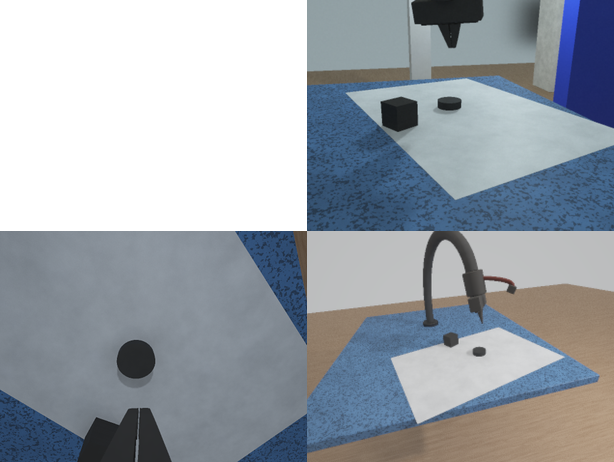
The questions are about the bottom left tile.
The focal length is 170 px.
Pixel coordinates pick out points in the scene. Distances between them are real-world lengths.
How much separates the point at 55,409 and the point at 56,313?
0.501 feet

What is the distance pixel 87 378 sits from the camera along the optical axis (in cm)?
26.0

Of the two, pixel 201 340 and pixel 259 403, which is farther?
pixel 259 403

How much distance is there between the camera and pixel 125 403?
28.3 centimetres

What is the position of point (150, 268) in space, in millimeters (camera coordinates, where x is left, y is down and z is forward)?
(4, -97, 215)

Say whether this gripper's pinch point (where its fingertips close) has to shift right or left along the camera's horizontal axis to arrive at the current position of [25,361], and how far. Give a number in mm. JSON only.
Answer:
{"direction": "left", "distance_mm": 168}

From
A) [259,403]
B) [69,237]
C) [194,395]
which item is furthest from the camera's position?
[259,403]

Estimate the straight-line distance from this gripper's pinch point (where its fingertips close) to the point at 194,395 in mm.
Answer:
182

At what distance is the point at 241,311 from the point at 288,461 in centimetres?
36.5

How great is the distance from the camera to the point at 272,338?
26.6 cm

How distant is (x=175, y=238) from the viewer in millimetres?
206

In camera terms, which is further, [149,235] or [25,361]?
[25,361]

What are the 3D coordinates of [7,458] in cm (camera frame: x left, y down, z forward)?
(25.4, 19.3, 29.9)

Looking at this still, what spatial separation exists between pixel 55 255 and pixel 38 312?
2.84 inches

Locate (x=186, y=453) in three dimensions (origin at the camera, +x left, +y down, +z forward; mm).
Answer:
(-65, 208, 337)

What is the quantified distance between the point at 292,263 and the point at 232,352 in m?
0.14

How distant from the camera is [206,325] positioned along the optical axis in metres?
0.25

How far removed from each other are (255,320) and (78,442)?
1.149 feet

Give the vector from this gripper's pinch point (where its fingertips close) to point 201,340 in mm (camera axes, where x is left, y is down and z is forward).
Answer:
(-82, -56, 126)

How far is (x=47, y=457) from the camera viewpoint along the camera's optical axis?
1.006ft

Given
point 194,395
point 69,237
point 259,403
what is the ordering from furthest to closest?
1. point 259,403
2. point 194,395
3. point 69,237

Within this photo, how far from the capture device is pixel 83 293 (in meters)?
0.22

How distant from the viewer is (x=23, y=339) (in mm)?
231

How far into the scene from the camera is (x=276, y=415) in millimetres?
324

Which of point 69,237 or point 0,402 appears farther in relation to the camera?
point 0,402

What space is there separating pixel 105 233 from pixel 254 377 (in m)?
0.30

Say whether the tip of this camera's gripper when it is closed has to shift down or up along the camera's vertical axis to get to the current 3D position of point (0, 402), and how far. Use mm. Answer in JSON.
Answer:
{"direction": "down", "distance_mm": 36}
